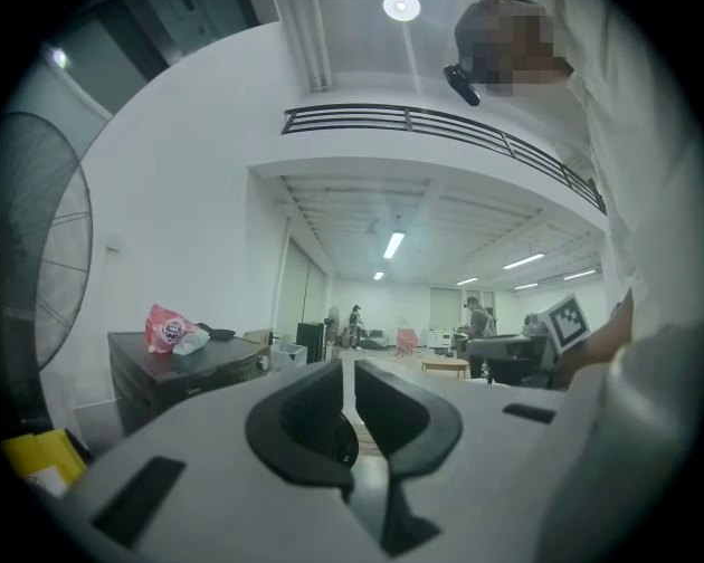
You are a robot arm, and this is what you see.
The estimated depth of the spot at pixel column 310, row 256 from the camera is 4.34 meters.
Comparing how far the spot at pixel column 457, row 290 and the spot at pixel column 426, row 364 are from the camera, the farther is the spot at pixel column 457, row 290.
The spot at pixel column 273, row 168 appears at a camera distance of 1.45 meters.
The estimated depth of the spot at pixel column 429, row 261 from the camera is 4.61 meters.
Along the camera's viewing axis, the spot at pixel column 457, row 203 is 2.10 meters out.
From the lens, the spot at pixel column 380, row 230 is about 3.24 meters away.
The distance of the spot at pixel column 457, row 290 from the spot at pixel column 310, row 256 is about 5.72 meters.
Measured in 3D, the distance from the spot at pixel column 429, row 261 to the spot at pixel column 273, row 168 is 4.43 meters.
